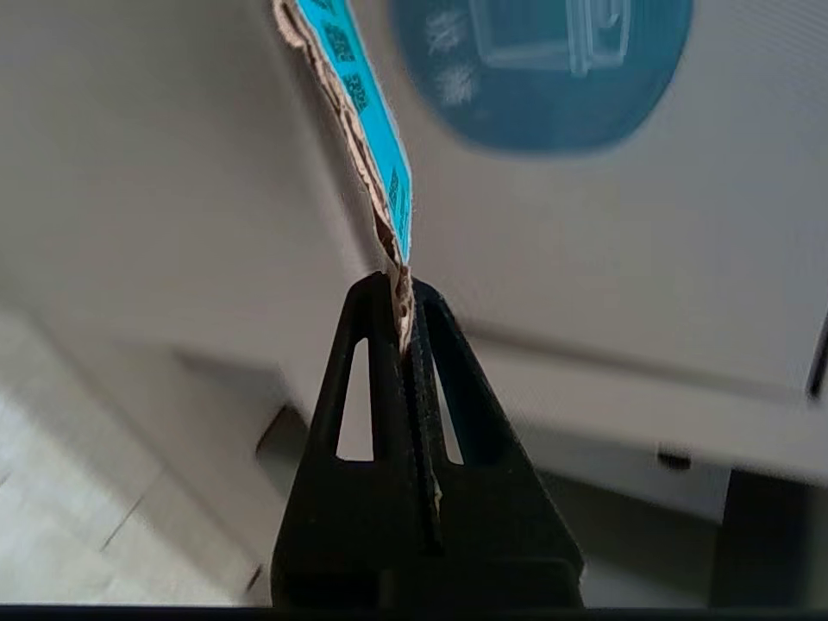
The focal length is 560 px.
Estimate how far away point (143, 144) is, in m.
0.275
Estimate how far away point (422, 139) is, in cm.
21.7
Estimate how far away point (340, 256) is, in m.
0.273
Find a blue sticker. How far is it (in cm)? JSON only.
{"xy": [541, 74], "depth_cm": 17.4}
